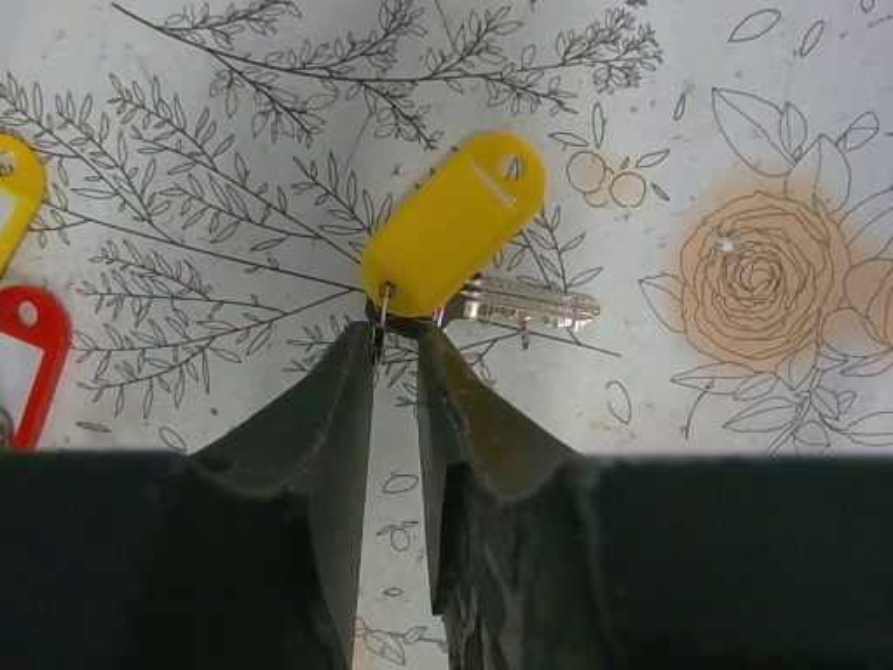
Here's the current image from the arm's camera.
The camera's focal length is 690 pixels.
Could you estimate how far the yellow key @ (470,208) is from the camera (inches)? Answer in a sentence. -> Along the camera's viewing axis, the yellow key @ (470,208) is 6.0in out.
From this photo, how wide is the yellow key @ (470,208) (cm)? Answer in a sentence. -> The width of the yellow key @ (470,208) is 2.2cm.
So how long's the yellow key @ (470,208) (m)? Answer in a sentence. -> The true length of the yellow key @ (470,208), not its pixel size, is 0.049m.
